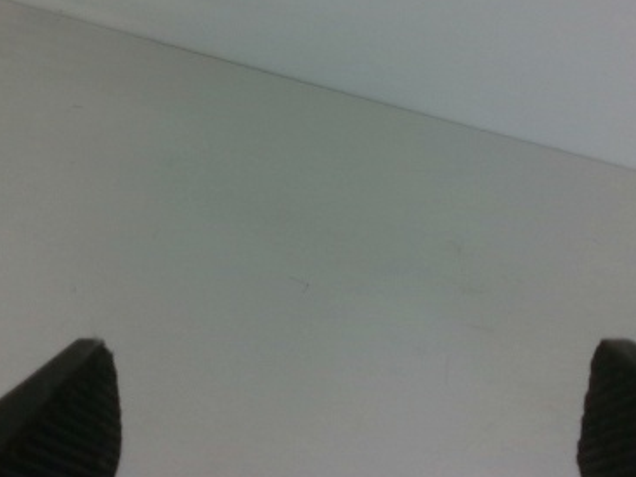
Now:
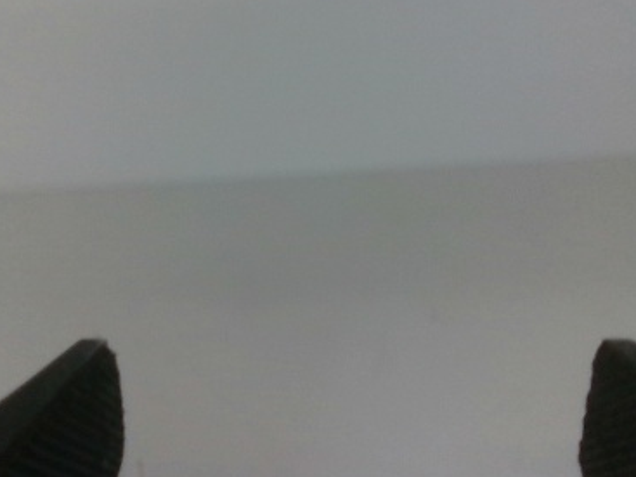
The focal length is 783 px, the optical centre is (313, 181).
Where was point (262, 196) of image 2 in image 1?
[511, 180]
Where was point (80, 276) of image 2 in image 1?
[310, 229]
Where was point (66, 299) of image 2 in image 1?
[294, 255]
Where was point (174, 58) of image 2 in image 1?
[459, 0]
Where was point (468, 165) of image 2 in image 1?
out of view
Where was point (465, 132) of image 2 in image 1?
out of view
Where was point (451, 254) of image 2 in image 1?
out of view
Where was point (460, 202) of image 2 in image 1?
out of view
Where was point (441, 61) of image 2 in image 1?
out of view
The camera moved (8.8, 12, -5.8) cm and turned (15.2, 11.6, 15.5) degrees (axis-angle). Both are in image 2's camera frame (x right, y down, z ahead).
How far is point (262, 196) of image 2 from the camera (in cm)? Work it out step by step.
In image 1: (511, 180)
Lens distortion: small
Without the rotation = (511, 180) rotated by (-15.2, -11.6, -15.5) degrees = (373, 355)
Parallax in y = 355 − 196 = 159 px
Pixels from centre = 355 − 181 = 174 px
Depth = (focal length × move down − pixels from centre × move ahead) / parallax = (783 × 12 − 174 × (-5.8)) / 159 = (9396 − (-1009.2)) / 159 = 10405.2 / 159 = 65.4 cm
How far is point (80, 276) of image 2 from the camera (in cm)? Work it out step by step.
In image 1: (310, 229)
Lens distortion: small
Without the rotation = (310, 229) rotated by (-15.2, -11.6, -15.5) degrees = (189, 469)
Parallax in y = 469 − 276 = 193 px
Pixels from centre = 469 − 181 = 288 px
Depth = (focal length × move down − pixels from centre × move ahead) / parallax = (783 × 12 − 288 × (-5.8)) / 193 = (9396 − (-1670.4)) / 193 = 11066.4 / 193 = 57.3 cm
